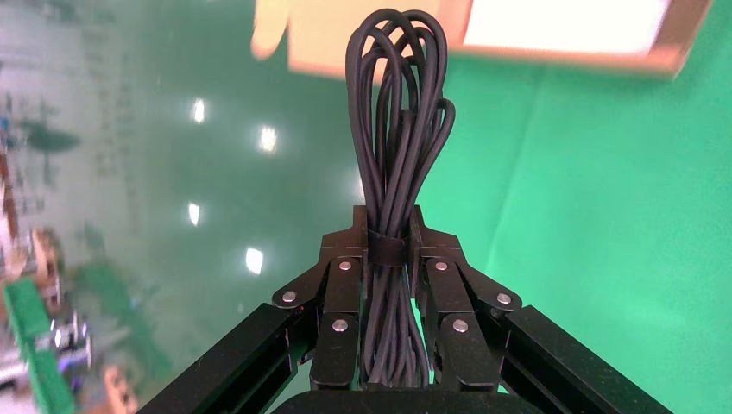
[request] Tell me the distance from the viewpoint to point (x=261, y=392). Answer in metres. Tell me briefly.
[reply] The z-distance from the camera to point (x=261, y=392) is 0.093 m.
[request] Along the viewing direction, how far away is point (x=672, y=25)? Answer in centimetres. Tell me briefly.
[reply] The camera sees point (x=672, y=25) at a depth of 25.5 cm.
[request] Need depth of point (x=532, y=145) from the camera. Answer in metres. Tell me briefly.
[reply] Point (x=532, y=145) lies at roughly 0.328 m from the camera.
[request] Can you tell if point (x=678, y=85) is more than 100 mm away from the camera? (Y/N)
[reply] Y
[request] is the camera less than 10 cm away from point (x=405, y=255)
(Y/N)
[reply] N
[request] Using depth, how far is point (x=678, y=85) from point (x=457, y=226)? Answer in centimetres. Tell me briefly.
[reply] The distance from point (x=678, y=85) to point (x=457, y=226) is 20.5 cm.
